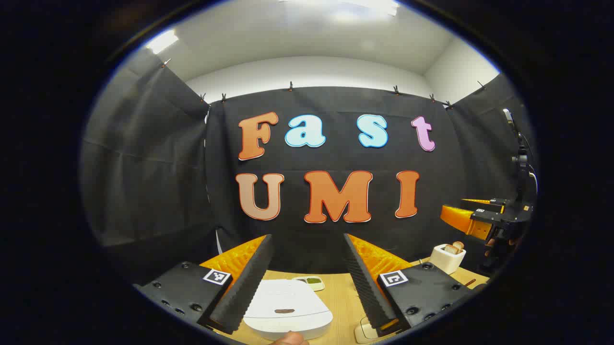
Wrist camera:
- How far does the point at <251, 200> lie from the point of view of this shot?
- 0.919m
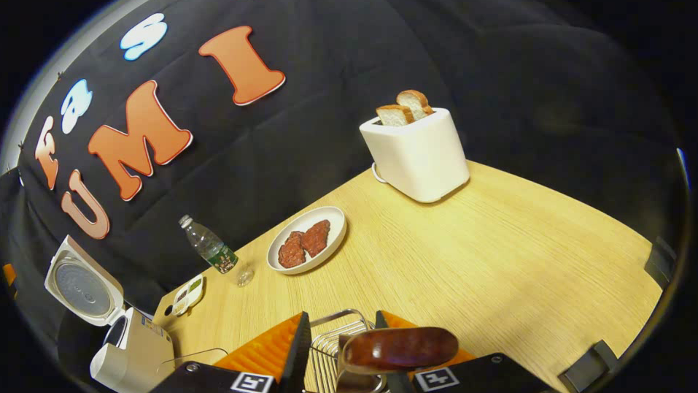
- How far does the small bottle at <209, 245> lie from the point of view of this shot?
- 0.403m
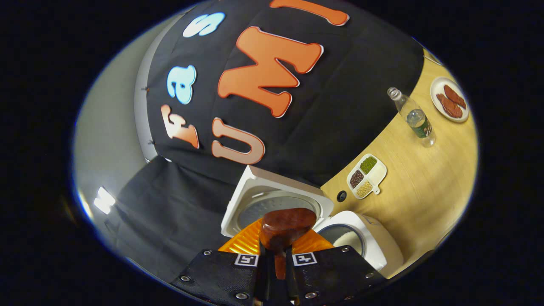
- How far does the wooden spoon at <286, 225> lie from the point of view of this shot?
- 0.071m
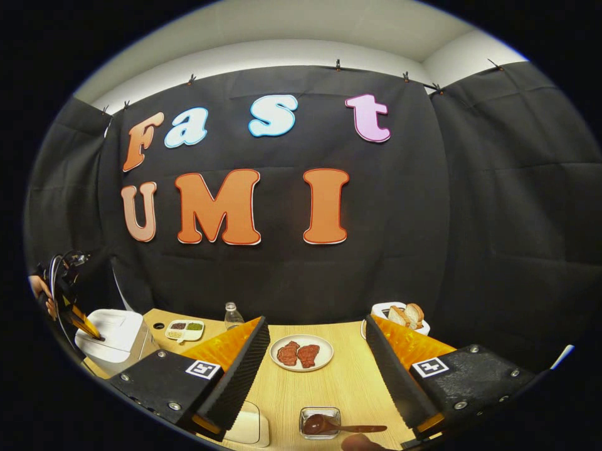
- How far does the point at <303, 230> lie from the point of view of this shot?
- 0.695m
